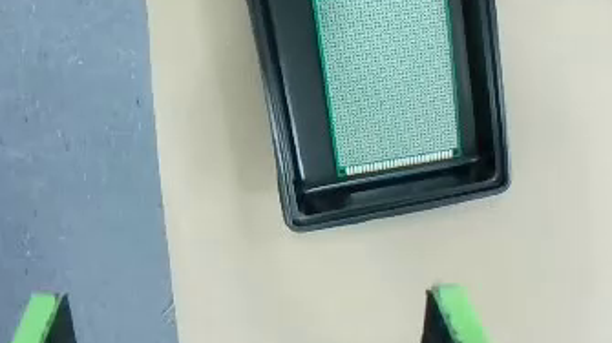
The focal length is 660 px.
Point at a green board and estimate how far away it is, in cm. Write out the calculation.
Pixel: (384, 28)
Endpoints: (325, 81), (453, 63)
Size in the image = sqrt((453 - 325)**2 + (81 - 63)**2) = 129 px
Physical size ~ 7.9 cm
Depth = focal length * physical size / size in the image = 660 * 7.9 / 129 = 40.4 cm
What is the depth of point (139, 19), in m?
1.28
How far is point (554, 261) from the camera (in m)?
0.42
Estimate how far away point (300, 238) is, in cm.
42.0
